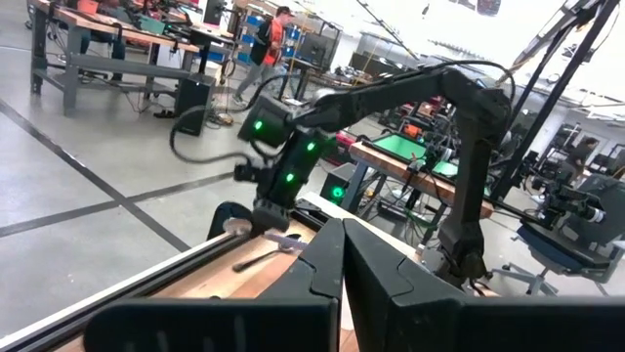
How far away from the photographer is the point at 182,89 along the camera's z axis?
3.326 metres

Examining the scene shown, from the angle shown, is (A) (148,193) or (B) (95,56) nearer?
(A) (148,193)

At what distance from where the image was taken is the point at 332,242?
8.5cm

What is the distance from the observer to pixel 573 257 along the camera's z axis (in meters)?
2.119

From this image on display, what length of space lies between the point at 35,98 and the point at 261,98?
3.586m

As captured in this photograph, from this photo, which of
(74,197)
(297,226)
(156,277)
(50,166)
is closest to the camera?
(156,277)

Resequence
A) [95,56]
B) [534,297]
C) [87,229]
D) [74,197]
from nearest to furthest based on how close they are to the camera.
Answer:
[534,297]
[87,229]
[74,197]
[95,56]

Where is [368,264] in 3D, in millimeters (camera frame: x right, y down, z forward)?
(12, 20, 73)

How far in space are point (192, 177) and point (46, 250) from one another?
1239mm

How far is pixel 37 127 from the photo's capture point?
2.471 m

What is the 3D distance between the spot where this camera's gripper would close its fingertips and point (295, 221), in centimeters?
63.8

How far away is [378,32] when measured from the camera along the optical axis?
15.825 ft

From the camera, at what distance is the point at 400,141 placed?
204.9 cm

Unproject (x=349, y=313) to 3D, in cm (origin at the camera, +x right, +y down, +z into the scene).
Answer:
(5.7, 22.2, 52.0)

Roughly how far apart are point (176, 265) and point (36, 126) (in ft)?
9.469

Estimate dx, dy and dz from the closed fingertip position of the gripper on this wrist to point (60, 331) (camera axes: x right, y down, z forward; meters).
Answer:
(-0.285, 0.146, 0.228)

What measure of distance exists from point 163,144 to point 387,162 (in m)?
2.289

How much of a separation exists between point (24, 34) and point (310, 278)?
19.642 ft

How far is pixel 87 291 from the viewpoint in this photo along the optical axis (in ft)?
4.396

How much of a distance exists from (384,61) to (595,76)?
2.699 metres

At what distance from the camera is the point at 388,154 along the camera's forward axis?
1.793 metres

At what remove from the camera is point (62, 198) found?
1.844 metres

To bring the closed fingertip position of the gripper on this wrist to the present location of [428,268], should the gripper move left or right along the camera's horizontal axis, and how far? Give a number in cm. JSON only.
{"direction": "right", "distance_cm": 23.4}

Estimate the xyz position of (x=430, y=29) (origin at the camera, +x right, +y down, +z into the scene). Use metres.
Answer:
(1.693, -2.173, 4.595)

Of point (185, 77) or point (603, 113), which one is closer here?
point (185, 77)

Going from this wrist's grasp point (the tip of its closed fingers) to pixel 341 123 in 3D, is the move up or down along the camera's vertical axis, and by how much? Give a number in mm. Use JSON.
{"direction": "up", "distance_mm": 101}

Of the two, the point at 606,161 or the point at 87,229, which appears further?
the point at 606,161
